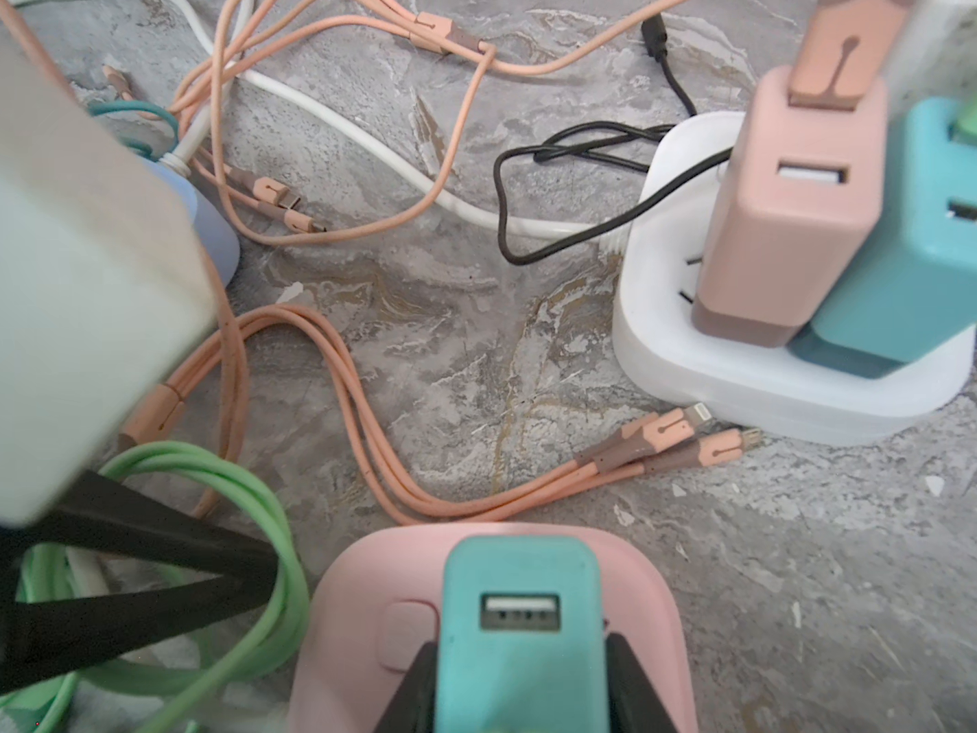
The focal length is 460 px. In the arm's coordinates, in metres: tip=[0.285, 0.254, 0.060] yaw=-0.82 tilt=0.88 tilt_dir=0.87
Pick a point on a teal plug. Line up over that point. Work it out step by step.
Teal plug: at (518, 569)
Where the gripper would land: (504, 664)
Offset right in the image ~ 0.007 m
Offset up in the image ~ 0.014 m
Image right, in the arm's axes = (cos(yaw), sin(yaw)) = (cos(-0.82), sin(-0.82)) = (0.682, -0.731)
Image up, in the arm's axes = (-sin(yaw), cos(yaw)) = (0.731, 0.682)
Move = offset right * image right + offset up * image up = 0.007 * (0.682, -0.731) + 0.014 * (0.731, 0.682) = (0.015, 0.004) m
New position = tip + move = (0.285, 0.254) + (0.015, 0.004) = (0.300, 0.258) m
Distance to move = sqrt(0.015**2 + 0.004**2) = 0.016 m
Lined up to begin with (within 0.02 m)? 0.016 < 0.02, so yes
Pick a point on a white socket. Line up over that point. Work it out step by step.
White socket: at (789, 405)
Where the gripper would land: (504, 664)
Offset right in the image ~ 0.079 m
Offset up in the image ~ 0.059 m
Image right, in the arm's axes = (cos(yaw), sin(yaw)) = (cos(-0.82), sin(-0.82)) = (0.682, -0.731)
Image up, in the arm's axes = (-sin(yaw), cos(yaw)) = (0.731, 0.682)
Move = offset right * image right + offset up * image up = 0.079 * (0.682, -0.731) + 0.059 * (0.731, 0.682) = (0.097, -0.018) m
New position = tip + move = (0.285, 0.254) + (0.097, -0.018) = (0.382, 0.236) m
Distance to move = sqrt(0.097**2 + (-0.018)**2) = 0.099 m
Lined up to begin with (within 0.02 m)? 0.099 >= 0.02, so no
